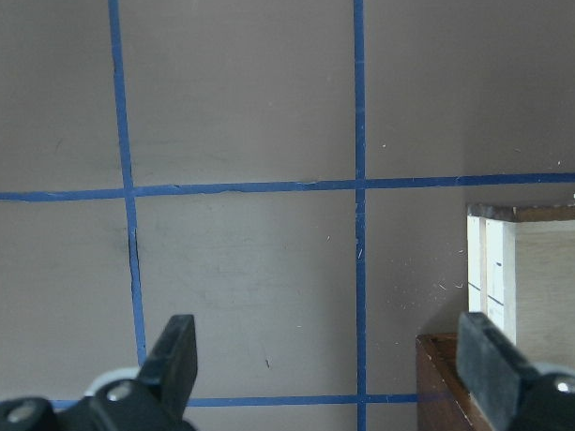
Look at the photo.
1. What's the depth of the surface at (454, 62) in this frame? Give it in mm. A rough figure will do.
427mm.
2. What's the depth of the surface at (111, 30) in this frame? Give it in mm. A rough figure will do.
434mm.
3. What's the depth of the surface at (180, 81) in this frame? Give it in mm. A rough figure will do.
439mm.
4. What's the depth of the surface at (11, 317) in this frame? Give it in mm. A rough figure will do.
481mm.
5. What's the depth of the surface at (541, 69) in this frame? Give it in mm. A rough figure will do.
425mm.
6. What's the depth of the surface at (558, 11) in this frame? Give it in mm. A rough figure will do.
416mm.
7. Please report the distance between the lens and the surface at (218, 378). Give it in mm. A rough figure will do.
483mm.
8. Kindly provide the distance between the surface at (11, 317) and the surface at (180, 81). Give it in mm. A rough figure will do.
314mm.
